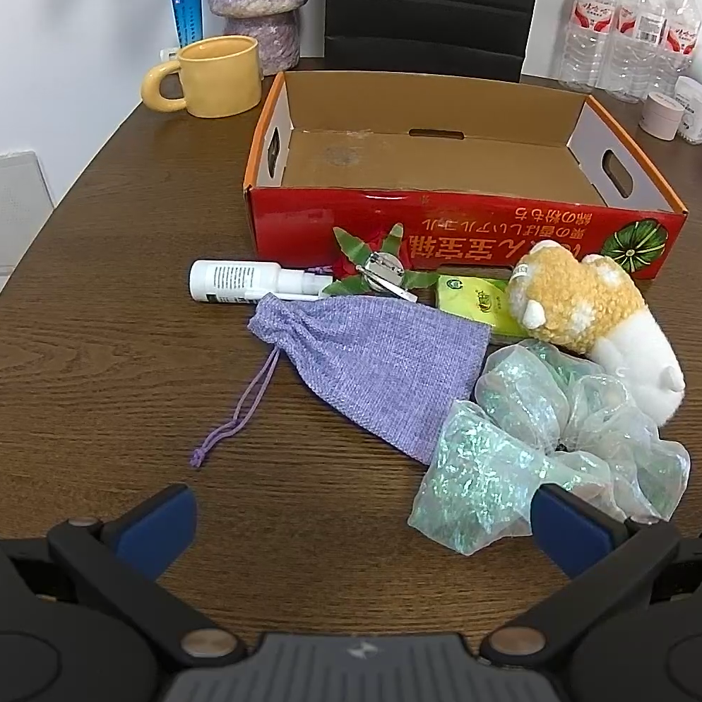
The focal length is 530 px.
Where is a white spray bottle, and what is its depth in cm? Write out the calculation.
Location: (243, 281)
Edge pixels: (188, 280), (330, 285)
Apparent span = √((330 − 188)² + (285 − 280)²) = 142 px
Actual span ≈ 9.7 cm
Distance = focal length × actual span ÷ apparent span = 530 × 9.7 ÷ 142 = 36.2 cm
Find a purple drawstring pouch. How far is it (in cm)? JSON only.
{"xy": [377, 366], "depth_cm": 30.9}
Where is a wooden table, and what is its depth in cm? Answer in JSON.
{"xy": [87, 323], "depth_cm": 34.8}
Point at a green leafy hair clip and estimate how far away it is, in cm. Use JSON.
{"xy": [381, 270], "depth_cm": 34.0}
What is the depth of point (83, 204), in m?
0.443
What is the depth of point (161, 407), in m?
0.307
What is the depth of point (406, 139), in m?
0.518
